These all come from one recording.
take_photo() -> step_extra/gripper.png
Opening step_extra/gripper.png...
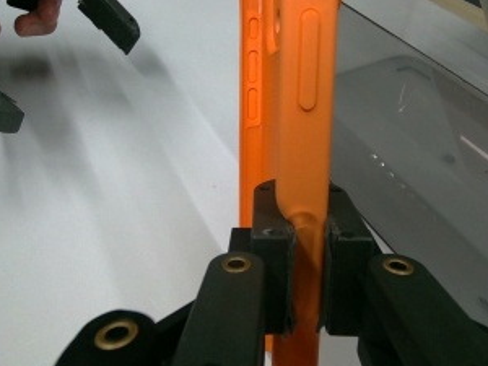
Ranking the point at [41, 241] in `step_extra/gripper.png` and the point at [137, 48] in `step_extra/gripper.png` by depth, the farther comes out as the point at [137, 48] in `step_extra/gripper.png`.
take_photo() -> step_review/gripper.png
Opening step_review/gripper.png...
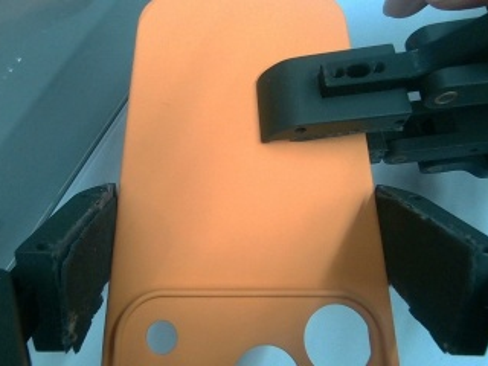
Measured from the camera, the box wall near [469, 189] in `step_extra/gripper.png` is 210 mm away.
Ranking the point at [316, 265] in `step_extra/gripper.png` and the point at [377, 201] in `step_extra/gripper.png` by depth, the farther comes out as the point at [377, 201] in `step_extra/gripper.png`.
